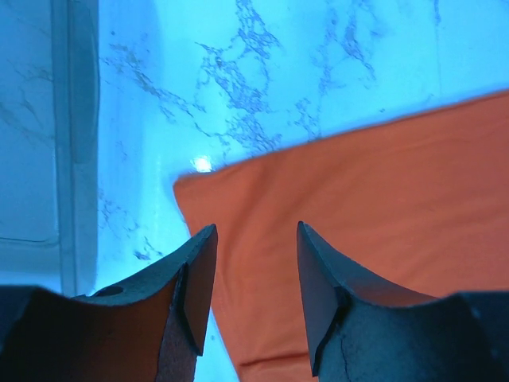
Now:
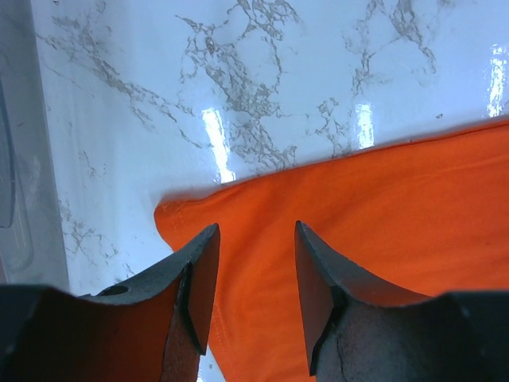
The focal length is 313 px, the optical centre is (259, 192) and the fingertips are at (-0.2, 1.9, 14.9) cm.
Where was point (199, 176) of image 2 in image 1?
[208, 158]
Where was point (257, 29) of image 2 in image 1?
[251, 51]
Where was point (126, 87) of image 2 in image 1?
[157, 92]
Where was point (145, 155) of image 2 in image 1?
[168, 142]
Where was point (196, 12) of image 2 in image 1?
[210, 40]
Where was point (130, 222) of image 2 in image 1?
[151, 198]
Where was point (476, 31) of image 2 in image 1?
[399, 52]
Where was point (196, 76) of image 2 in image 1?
[208, 84]
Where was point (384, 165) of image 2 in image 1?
[346, 147]
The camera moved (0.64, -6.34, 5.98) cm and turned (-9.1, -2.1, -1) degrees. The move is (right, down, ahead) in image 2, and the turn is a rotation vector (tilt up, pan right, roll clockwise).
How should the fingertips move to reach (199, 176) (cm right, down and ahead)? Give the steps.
Same point in image 1: (208, 158)
Lens distortion: small
Without the rotation = (208, 158) rotated by (9.1, 2.1, 1) degrees = (219, 106)
Shift in y = 106 - 176 = -70 px
Pixels from centre = 106 - 192 = -86 px
Depth = (focal length * move down - pixels from centre * move ahead) / shift = (313 * (-6.34) - (-86) * 5.98) / (-70) = (-1984.42 - (-514.28)) / (-70) = -1470.14 / (-70) = 21.0 cm
Right of the camera = (x - centre x) * depth / focal length = (199 - 259) * 21.0 / 313 = -4.0 cm
Down from the camera = (y - centre y) * depth / focal length = (176 - 192) * 21.0 / 313 = -1.1 cm
From the fingertips = (right, down, depth) - fingertips = (-4.0, -1.1, 21.0) - (-0.2, 1.9, 14.9) = (-3.8, -3.0, 6.1) cm
Would the fingertips close on that exact spot? no
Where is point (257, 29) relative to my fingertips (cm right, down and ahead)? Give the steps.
Same point in image 1: (251, 51)
Lens distortion: small
Without the rotation = (251, 51) rotated by (9.1, 2.1, 1) degrees = (265, -14)
Shift in y = -14 - 29 = -43 px
Pixels from centre = -14 - 192 = -206 px
Depth = (focal length * move down - pixels from centre * move ahead) / shift = (313 * (-6.34) - (-206) * 5.98) / (-43) = (-1984.42 - (-1231.88)) / (-43) = -752.54 / (-43) = 17.5 cm
Right of the camera = (x - centre x) * depth / focal length = (257 - 259) * 17.5 / 313 = -0.1 cm
Down from the camera = (y - centre y) * depth / focal length = (29 - 192) * 17.5 / 313 = -9.1 cm
From the fingertips = (right, down, depth) - fingertips = (-0.1, -9.1, 17.5) - (-0.2, 1.9, 14.9) = (0.1, -11.0, 2.6) cm
Would the fingertips close on that exact spot? no
